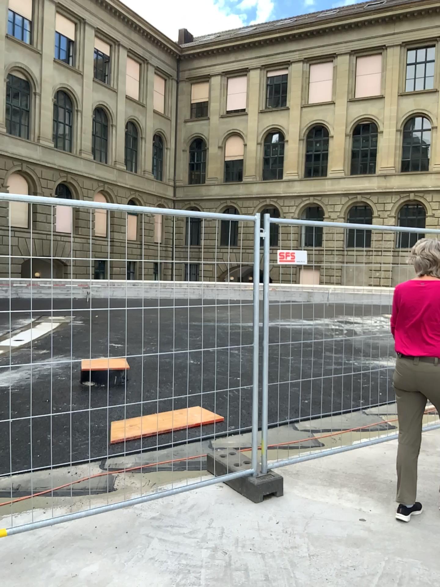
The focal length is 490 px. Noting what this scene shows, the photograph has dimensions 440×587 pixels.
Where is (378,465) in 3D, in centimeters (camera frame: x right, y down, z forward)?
(127, 140, 395)

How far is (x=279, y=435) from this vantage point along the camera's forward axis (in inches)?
181

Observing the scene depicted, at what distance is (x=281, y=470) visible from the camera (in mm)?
3857

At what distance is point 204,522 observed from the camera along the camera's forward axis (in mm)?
3049

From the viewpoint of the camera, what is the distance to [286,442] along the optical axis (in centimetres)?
445

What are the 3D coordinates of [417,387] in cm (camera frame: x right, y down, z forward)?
(123, 60, 307)

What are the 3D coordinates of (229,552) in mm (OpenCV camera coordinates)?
(46, 1461, 2738)

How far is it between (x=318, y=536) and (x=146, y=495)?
1.18 meters

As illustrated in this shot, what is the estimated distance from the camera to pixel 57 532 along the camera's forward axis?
2.90m

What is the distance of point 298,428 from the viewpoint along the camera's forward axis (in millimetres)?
4785

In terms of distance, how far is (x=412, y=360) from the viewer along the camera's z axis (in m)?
3.11

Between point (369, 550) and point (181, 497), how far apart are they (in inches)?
49.9

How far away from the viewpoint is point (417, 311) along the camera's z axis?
3078 millimetres

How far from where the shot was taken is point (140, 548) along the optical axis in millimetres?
2760
